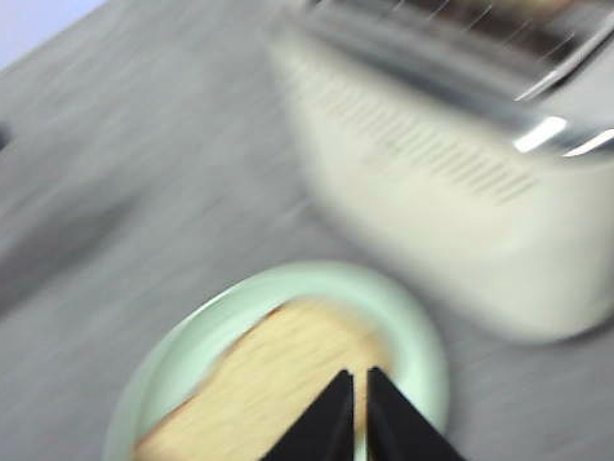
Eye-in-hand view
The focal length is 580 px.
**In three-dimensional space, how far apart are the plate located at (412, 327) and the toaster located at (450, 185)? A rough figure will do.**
13 cm

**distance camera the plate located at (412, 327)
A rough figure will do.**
39 cm

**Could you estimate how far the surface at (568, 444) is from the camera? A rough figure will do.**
32 cm

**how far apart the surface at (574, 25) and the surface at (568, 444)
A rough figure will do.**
23 cm

